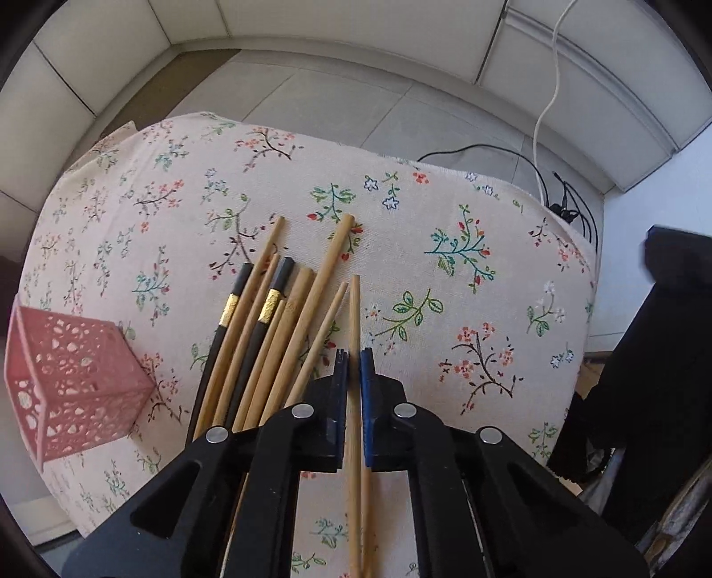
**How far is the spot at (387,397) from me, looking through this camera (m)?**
Around 0.090m.

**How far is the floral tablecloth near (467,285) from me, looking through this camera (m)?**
Around 0.165m.

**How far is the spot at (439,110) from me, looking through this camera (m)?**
Around 0.514m.

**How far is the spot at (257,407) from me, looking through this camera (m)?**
Around 0.145m.

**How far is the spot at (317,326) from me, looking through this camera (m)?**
Around 0.161m.

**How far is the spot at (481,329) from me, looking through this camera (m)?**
Around 0.159m.

